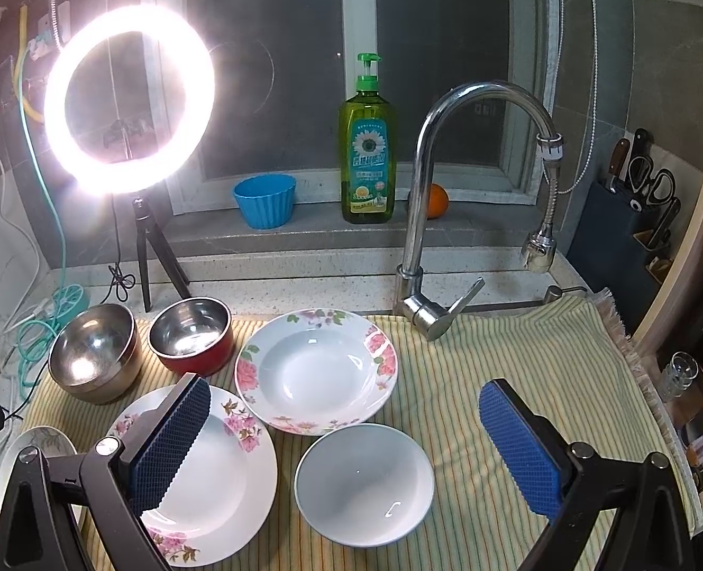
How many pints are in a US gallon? 8 pints
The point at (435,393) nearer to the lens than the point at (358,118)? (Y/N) Y
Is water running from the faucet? No, it isn't running.
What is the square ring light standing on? The ring light is round, not square, and it stands on a black tripod.
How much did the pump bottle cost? I can't tell the bottle's price from the photo.
